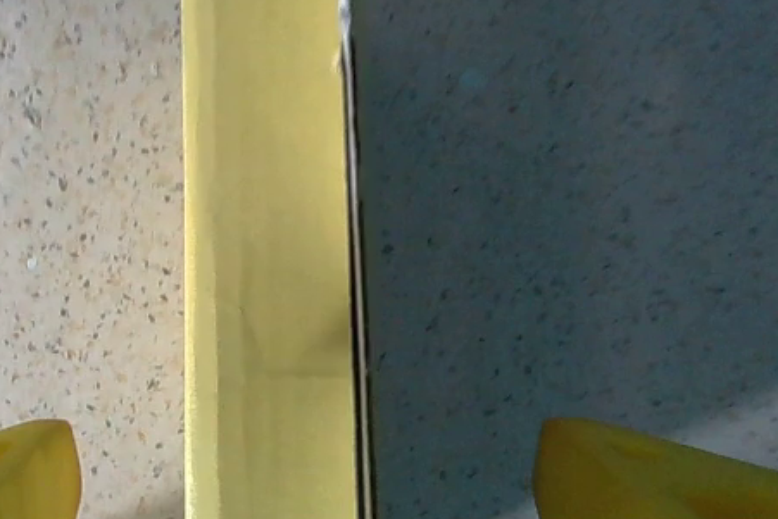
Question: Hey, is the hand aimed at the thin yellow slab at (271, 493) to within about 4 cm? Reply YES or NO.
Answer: YES

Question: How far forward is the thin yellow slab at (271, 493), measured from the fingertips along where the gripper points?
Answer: 0.3 in

